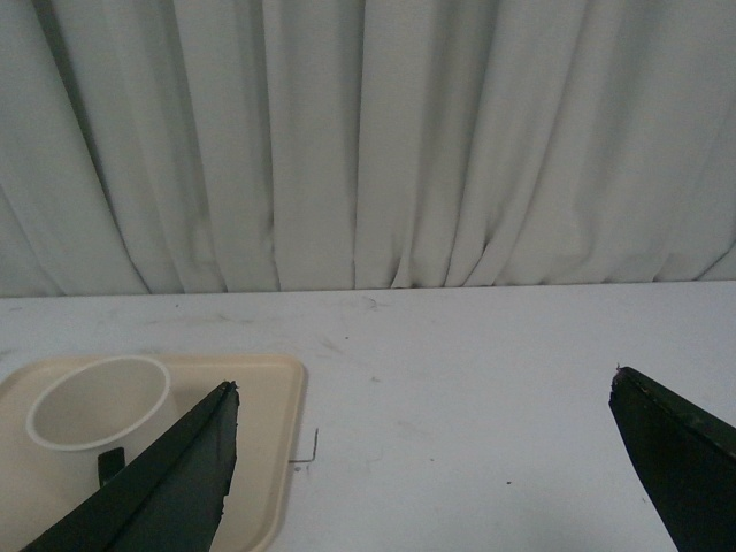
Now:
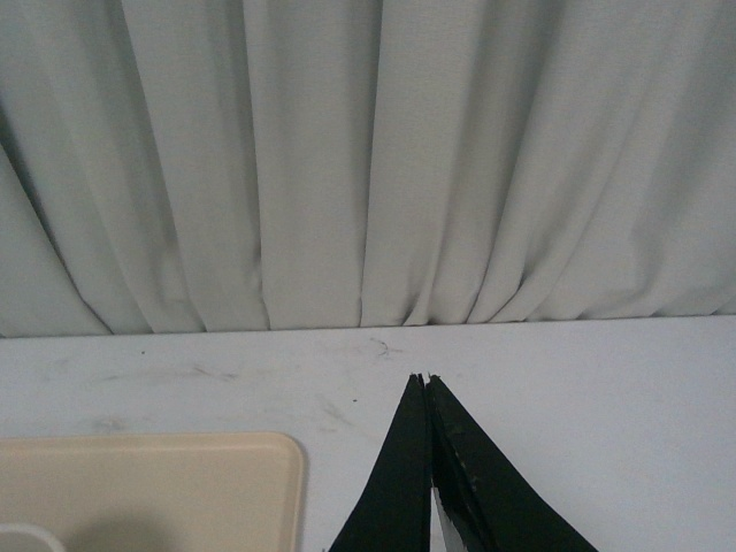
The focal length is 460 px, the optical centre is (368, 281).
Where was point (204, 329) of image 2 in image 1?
[225, 289]
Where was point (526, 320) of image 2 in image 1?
[493, 284]
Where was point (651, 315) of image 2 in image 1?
[602, 281]
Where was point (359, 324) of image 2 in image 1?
[353, 286]
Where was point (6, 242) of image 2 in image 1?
[78, 210]
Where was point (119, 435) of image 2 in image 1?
[161, 356]
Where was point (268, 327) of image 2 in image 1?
[278, 288]
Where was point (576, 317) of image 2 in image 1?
[538, 283]
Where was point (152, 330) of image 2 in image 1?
[183, 290]
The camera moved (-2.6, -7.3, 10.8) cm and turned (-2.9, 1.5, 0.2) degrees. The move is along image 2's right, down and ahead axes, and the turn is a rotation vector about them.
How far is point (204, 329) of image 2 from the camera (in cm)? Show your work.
In image 1: (225, 289)
Lens distortion: small
Without the rotation = (225, 289) rotated by (2.9, -1.5, -0.2) degrees = (212, 266)
Parallax in y = 266 - 329 = -63 px
Pixels from centre = 266 - 281 = -15 px
Depth = (focal length * move down - pixels from centre * move ahead) / parallax = (460 * (-7.3) - (-15) * 10.8) / (-63) = (-3358 - (-162)) / (-63) = -3196 / (-63) = 50.7 cm
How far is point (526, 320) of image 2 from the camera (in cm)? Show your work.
In image 1: (493, 284)
Lens distortion: small
Without the rotation = (493, 284) rotated by (2.9, -1.5, -0.2) degrees = (480, 260)
Parallax in y = 260 - 320 = -60 px
Pixels from centre = 260 - 281 = -21 px
Depth = (focal length * move down - pixels from centre * move ahead) / parallax = (460 * (-7.3) - (-21) * 10.8) / (-60) = (-3358 - (-226.8)) / (-60) = -3131.2 / (-60) = 52.2 cm
